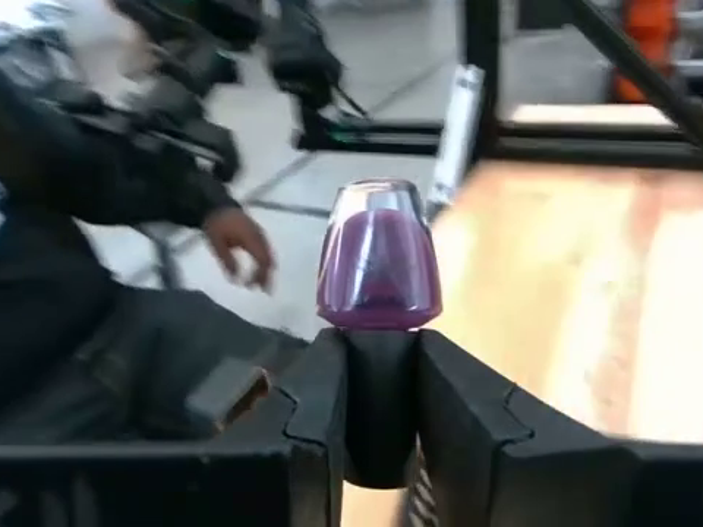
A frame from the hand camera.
- In this image, is the purple nail polish bottle narrower than 6 cm?
- yes
